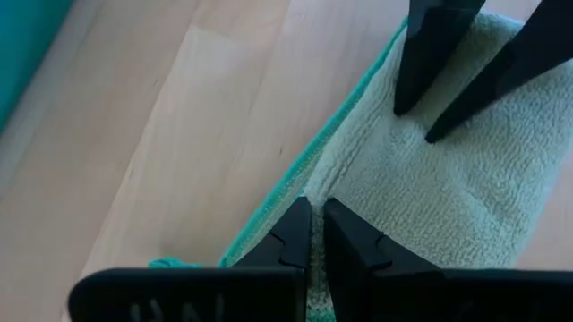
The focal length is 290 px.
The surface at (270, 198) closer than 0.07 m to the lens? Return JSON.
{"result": false}

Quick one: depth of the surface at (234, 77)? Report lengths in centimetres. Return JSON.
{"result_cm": 15.4}

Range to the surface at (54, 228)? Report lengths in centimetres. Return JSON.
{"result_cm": 13.2}

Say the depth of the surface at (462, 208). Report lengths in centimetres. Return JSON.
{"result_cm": 12.5}

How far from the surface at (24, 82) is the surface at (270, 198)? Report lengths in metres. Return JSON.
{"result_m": 0.129}

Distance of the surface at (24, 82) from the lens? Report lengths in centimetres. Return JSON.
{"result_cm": 13.6}

